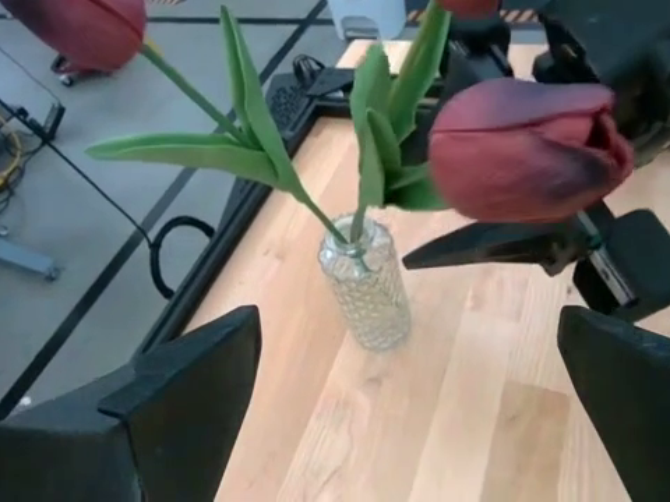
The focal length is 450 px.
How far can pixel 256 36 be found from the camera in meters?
2.633

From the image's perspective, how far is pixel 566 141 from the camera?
0.286 ft

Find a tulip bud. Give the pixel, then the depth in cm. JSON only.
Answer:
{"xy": [525, 147], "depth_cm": 9.2}

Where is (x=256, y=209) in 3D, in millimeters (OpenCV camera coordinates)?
(-89, -47, 526)

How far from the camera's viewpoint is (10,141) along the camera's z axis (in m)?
2.498

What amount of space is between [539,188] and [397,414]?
11.63 inches

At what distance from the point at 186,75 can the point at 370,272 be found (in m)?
2.581

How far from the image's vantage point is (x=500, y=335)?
368 mm

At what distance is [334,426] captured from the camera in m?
0.359

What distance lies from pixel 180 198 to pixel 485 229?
188.0 cm

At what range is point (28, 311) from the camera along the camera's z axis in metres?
1.749

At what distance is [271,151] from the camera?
23.6 centimetres

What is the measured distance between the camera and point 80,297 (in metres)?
1.725

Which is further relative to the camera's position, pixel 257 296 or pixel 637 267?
pixel 257 296

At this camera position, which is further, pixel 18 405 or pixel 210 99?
pixel 210 99

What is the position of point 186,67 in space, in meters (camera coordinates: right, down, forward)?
(-0.831, -1.032, 2.610)

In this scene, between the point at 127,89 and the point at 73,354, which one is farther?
the point at 127,89

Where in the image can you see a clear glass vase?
[366,285]

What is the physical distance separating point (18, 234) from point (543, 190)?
2.405 metres
